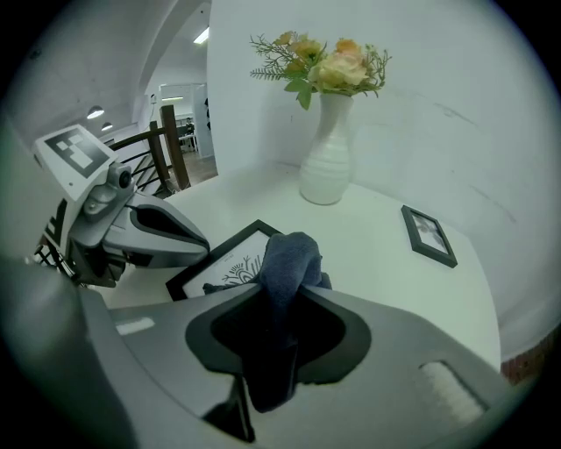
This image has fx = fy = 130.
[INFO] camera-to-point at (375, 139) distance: 28 centimetres
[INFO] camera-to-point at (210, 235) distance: 19 centimetres
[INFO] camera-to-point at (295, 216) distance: 24 centimetres
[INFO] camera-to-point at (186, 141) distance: 367 centimetres
